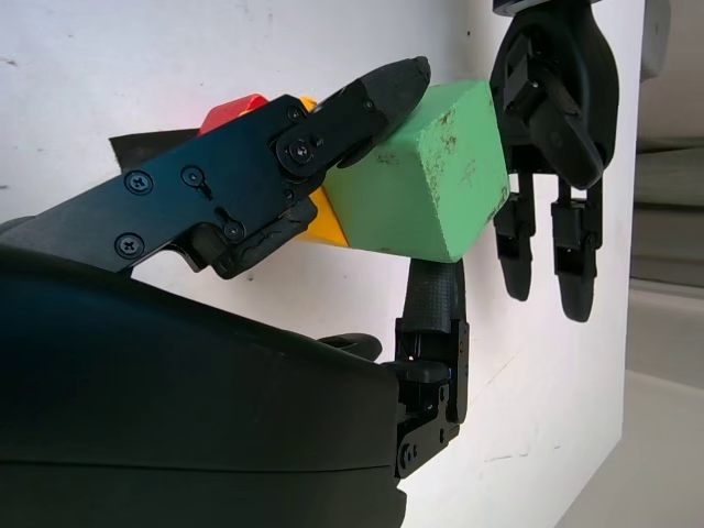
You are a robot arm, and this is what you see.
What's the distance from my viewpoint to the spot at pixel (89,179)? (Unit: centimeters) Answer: 20.0 cm
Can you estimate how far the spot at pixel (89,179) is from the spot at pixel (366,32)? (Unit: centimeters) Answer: 19.9 cm
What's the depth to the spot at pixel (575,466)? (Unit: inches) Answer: 26.5 in
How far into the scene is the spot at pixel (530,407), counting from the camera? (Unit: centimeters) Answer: 53.8 cm
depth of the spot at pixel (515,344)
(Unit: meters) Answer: 0.492 m
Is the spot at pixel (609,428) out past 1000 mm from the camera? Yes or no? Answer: no
